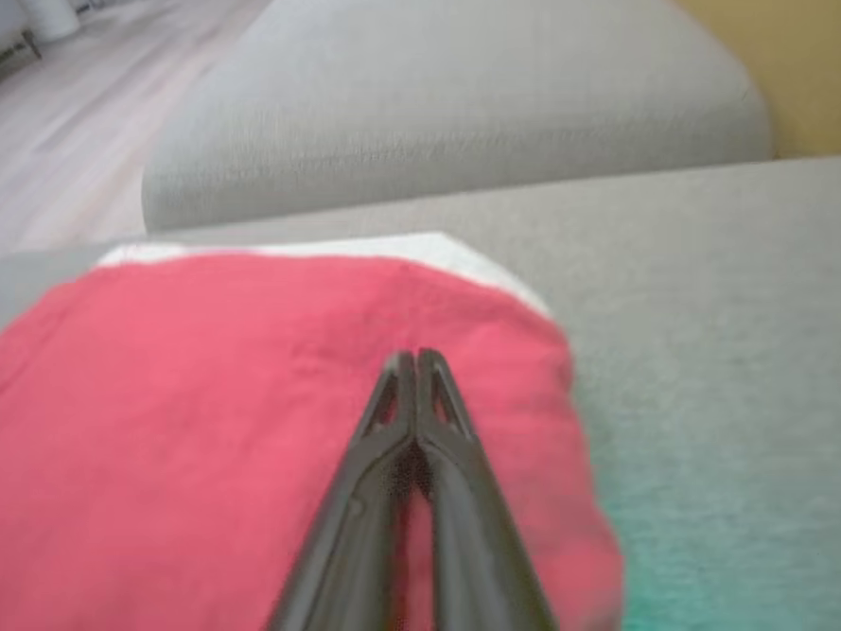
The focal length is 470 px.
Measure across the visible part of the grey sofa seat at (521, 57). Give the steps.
Physical size ~ 48.3 cm
Edge pixels: (186, 97), (709, 35)
Size in the image = sqrt((709 - 186)**2 + (97 - 35)**2) = 527 px
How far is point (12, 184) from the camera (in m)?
1.25
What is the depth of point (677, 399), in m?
0.13
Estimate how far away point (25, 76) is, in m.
2.03
